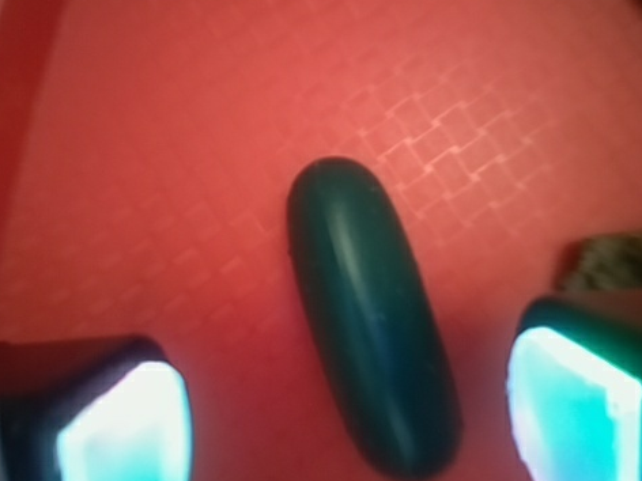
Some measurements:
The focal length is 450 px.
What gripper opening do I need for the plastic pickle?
The plastic pickle: about 24 millimeters.
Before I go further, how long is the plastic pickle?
I'd put the plastic pickle at 69 millimeters.
